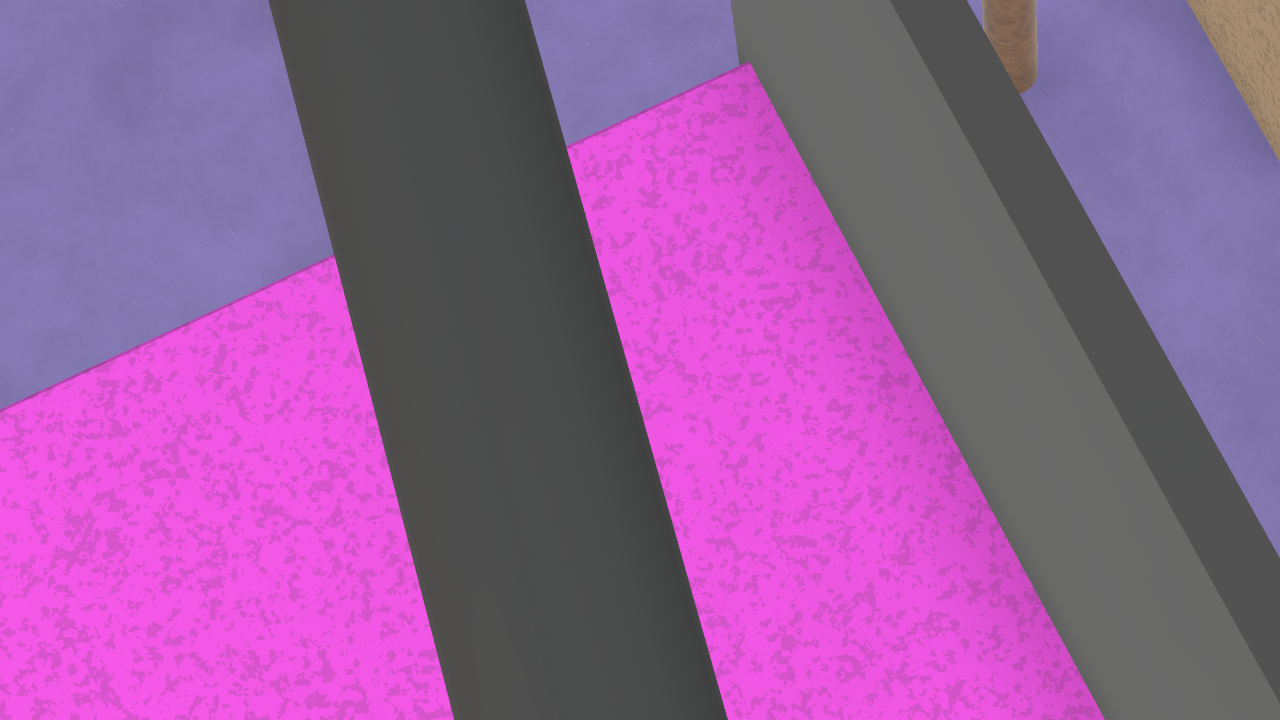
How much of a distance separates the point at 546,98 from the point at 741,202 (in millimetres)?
579

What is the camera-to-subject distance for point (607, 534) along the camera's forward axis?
130.8 centimetres

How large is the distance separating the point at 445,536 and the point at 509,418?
0.102 feet

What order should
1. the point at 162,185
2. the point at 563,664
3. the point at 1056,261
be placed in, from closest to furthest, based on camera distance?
the point at 563,664
the point at 1056,261
the point at 162,185

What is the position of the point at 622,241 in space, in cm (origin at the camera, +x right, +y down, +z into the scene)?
(-0.6, -4.1, 195.4)

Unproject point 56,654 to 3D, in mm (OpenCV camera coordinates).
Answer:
(-197, 99, 1913)

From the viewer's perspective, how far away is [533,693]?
1.290m

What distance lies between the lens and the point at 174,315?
9.782ft

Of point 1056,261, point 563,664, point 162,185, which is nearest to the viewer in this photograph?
point 563,664

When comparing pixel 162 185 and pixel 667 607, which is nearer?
pixel 667 607

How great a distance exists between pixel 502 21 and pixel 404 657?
558mm

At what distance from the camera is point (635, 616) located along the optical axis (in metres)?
1.299

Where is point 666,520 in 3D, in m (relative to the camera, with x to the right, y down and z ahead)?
(0.006, 0.038, 1.330)

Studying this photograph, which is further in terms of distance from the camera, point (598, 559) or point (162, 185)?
point (162, 185)

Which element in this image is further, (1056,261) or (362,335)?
(1056,261)

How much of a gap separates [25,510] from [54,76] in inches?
44.47

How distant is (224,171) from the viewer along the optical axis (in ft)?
9.878

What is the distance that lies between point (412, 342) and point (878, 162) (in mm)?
493

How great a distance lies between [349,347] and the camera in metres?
1.947

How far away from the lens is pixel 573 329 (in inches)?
52.57

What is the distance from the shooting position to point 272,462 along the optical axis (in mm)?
1933

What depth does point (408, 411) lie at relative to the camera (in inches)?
52.49

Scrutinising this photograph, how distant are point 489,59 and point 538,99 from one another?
16 millimetres
